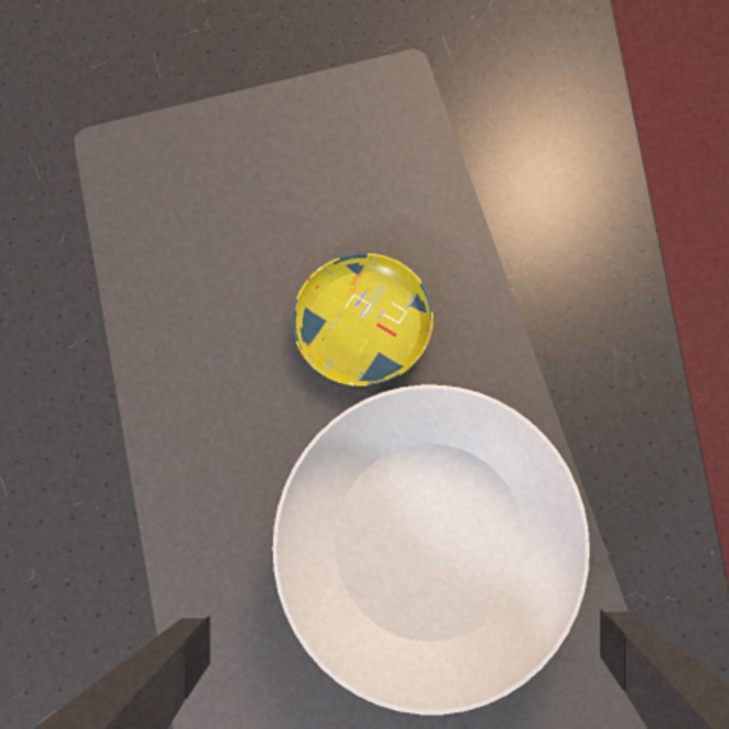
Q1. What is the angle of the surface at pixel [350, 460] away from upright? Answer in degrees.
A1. 50

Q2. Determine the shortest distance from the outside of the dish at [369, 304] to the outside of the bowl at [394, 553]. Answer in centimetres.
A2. 2.2

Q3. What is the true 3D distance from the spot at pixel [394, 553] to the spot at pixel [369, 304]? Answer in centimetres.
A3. 15.5

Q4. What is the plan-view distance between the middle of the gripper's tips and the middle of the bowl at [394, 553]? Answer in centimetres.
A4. 2.7

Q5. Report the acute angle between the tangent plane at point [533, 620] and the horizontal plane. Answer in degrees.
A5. 49

